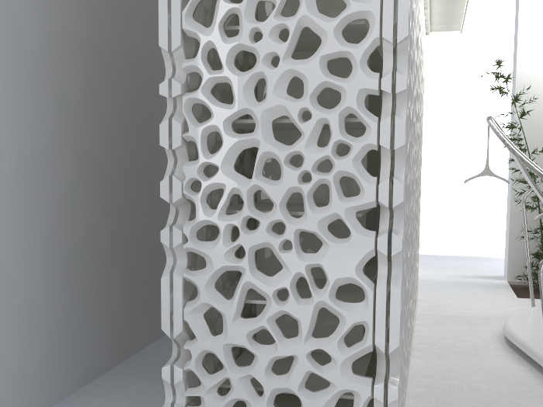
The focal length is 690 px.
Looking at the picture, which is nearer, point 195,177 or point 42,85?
point 195,177

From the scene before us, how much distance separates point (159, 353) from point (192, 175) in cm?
270

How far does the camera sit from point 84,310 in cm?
490

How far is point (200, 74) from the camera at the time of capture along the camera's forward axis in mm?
3594

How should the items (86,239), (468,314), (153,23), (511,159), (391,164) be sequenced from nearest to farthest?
1. (391,164)
2. (86,239)
3. (153,23)
4. (468,314)
5. (511,159)

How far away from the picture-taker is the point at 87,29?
16.1ft

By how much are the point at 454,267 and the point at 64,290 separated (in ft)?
25.0

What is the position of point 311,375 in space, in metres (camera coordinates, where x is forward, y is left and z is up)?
(3.94, -0.23, -0.99)

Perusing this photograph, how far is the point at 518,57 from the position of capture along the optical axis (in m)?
9.51

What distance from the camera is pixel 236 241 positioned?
355 cm

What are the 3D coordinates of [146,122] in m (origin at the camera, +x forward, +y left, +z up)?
(5.94, 1.08, 0.70)

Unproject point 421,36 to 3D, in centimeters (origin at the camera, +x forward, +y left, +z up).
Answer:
(598, -127, 142)

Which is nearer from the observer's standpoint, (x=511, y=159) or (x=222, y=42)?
(x=222, y=42)

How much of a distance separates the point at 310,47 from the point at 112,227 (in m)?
2.17

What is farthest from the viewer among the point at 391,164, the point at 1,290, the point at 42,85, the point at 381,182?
the point at 42,85

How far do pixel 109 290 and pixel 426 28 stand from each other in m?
4.65

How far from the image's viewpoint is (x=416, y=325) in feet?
22.8

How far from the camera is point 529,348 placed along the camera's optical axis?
563cm

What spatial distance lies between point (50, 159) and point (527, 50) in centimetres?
724

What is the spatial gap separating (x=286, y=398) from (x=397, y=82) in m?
2.20

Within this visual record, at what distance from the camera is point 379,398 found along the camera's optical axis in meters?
3.43

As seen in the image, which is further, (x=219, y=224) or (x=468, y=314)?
(x=468, y=314)

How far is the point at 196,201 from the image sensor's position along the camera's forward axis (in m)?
3.59
